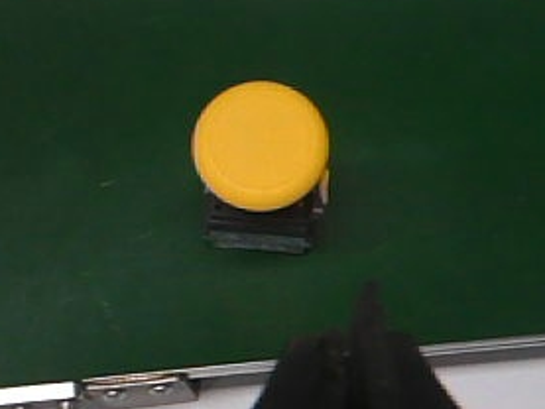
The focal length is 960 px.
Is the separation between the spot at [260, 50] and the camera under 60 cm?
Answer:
yes
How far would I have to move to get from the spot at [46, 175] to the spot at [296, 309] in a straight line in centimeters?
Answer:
10.0 cm
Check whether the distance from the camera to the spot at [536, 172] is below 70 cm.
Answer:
yes
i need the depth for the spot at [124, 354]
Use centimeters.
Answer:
32.8 cm
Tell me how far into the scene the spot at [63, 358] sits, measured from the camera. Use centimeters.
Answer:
32.8 cm
